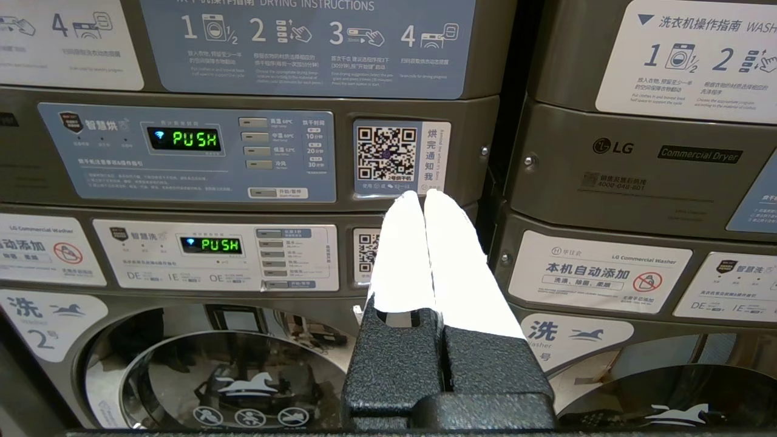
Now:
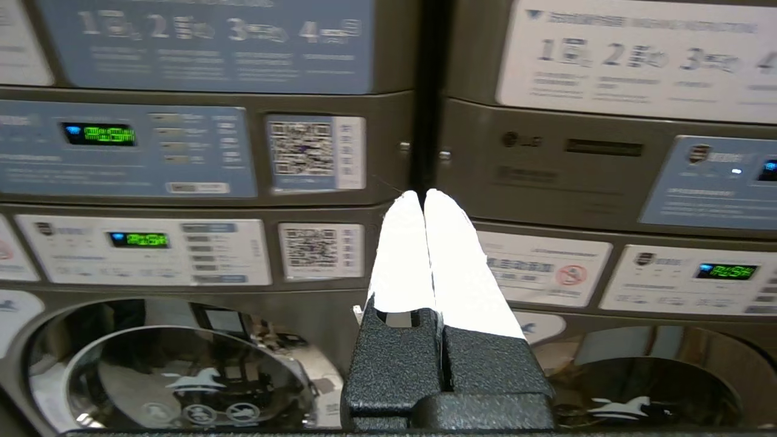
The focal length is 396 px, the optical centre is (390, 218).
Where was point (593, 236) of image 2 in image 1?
[676, 243]
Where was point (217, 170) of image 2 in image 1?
[299, 175]
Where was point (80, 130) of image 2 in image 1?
[167, 135]
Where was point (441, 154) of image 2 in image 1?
[526, 160]
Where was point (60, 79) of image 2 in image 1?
[152, 84]
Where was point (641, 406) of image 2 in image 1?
[699, 414]
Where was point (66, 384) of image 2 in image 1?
[120, 387]
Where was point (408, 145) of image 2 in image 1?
[486, 151]
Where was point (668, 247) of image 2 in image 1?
[752, 255]
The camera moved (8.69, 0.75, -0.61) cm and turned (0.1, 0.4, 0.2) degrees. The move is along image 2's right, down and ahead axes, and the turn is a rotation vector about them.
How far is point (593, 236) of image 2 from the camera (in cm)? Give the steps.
Same point in image 1: (676, 243)
Lens distortion: small
With the camera's turn undone = (676, 243) rotated by (-0.1, -0.4, -0.2) degrees = (672, 243)
Disparity in x = 672 − 593 = 79 px
Pixels from centre = 672 − 390 = 282 px
Depth = (focal length × move right − pixels from centre × move ahead) / disparity = (396 × 8.69 − 282 × (-0.61)) / 79 = (3441.24 − (-172.02)) / 79 = 3613.26 / 79 = 45.7 cm
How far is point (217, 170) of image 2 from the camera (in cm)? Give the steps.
Same point in image 1: (299, 175)
Lens distortion: small
With the camera's turn undone = (299, 175) rotated by (-0.1, -0.4, -0.2) degrees = (296, 176)
Disparity in x = 296 − 217 = 79 px
Pixels from centre = 296 − 390 = -94 px
Depth = (focal length × move right − pixels from centre × move ahead) / disparity = (396 × 8.69 − (-94) × (-0.61)) / 79 = (3441.24 − 57.34) / 79 = 3383.9 / 79 = 42.8 cm
